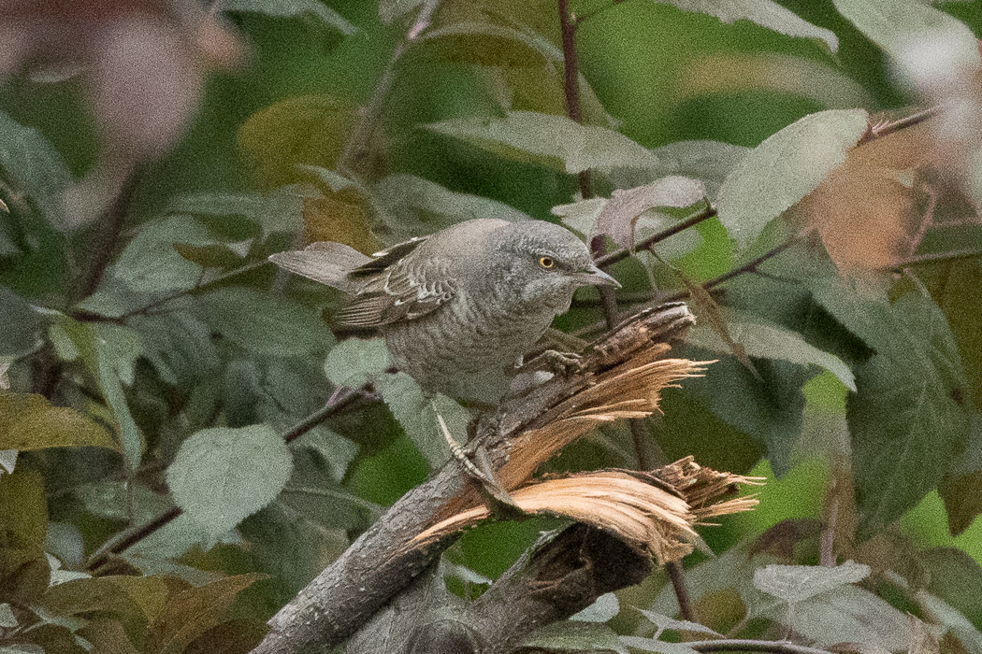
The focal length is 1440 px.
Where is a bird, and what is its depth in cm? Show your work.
Position in the image: (460, 298)
Edges: (269, 257), (616, 286)
Size in pixels = √((616 - 269)² + (286 - 257)²) = 348 px
Real size ≈ 13.6 cm
Depth = focal length × real size / size in pixels = 1440 × 13.6 / 348 = 56.3 cm
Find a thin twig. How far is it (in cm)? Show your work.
Position in the image: (172, 514)
Edges: (85, 567), (365, 389)
Size in pixels = √((365 - 85)² + (567 - 389)²) = 332 px
Real size ≈ 13.8 cm
Depth = focal length × real size / size in pixels = 1440 × 13.8 / 332 = 59.9 cm
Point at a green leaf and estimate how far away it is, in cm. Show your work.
Position in the image: (906, 409)
Edges: (887, 522), (920, 293)
Size in pixels = √((920 - 887)² + (522 - 293)²) = 231 px
Real size ≈ 10.2 cm
Depth = focal length × real size / size in pixels = 1440 × 10.2 / 231 = 63.6 cm
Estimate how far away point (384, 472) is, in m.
0.651
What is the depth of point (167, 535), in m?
0.597
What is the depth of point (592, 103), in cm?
65.3
